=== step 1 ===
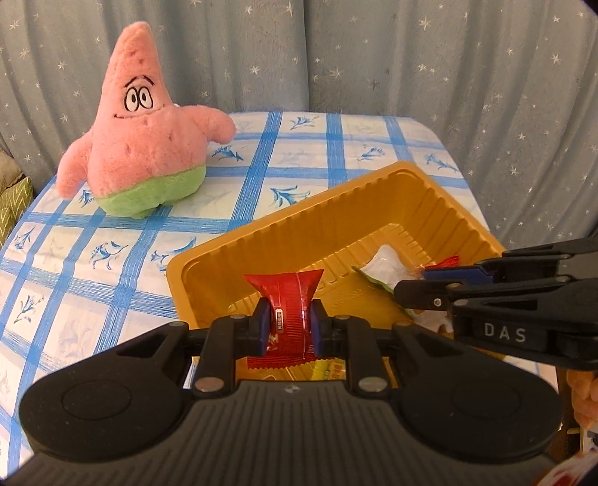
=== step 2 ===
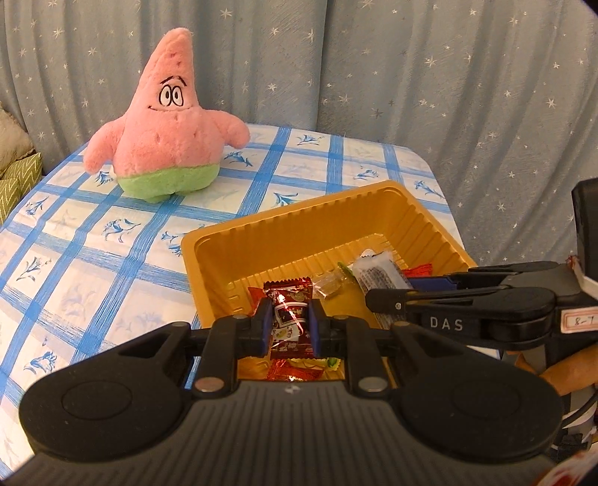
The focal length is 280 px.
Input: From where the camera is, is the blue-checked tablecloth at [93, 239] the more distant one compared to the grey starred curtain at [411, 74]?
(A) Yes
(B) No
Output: (B) No
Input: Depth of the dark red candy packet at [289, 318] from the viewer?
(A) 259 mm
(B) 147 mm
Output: (B) 147 mm
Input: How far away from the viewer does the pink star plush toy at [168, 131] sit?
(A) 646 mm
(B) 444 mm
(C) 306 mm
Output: (C) 306 mm
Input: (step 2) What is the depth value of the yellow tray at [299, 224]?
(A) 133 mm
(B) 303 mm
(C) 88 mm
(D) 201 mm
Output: (B) 303 mm
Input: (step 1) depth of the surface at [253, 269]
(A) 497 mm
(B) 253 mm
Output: (B) 253 mm
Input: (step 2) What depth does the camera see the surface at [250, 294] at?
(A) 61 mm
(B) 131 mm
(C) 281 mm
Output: (C) 281 mm
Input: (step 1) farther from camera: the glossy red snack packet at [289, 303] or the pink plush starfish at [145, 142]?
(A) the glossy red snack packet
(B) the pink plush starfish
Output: (B) the pink plush starfish
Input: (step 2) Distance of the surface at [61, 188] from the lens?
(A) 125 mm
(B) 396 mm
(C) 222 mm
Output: (B) 396 mm
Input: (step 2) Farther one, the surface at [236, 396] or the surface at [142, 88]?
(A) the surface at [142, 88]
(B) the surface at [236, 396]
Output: (A) the surface at [142, 88]
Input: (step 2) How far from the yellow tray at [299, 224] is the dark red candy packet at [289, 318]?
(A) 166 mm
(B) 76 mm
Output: (A) 166 mm
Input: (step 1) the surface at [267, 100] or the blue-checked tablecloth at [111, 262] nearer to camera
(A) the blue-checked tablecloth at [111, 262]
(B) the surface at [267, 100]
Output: (A) the blue-checked tablecloth at [111, 262]
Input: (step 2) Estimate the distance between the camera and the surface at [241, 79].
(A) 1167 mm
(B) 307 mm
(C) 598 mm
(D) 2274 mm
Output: (C) 598 mm
